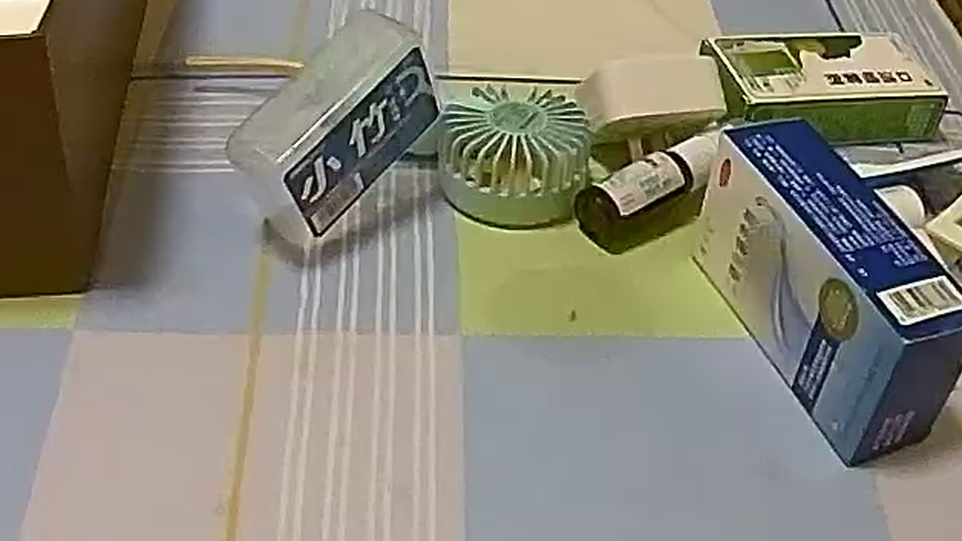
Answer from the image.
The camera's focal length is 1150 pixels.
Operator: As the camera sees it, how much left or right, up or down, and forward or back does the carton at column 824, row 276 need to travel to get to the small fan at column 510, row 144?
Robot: 106 mm left, 62 mm up, 73 mm forward
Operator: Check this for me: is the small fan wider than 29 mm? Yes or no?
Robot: yes
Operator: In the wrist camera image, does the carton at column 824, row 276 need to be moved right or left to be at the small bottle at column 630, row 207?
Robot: left
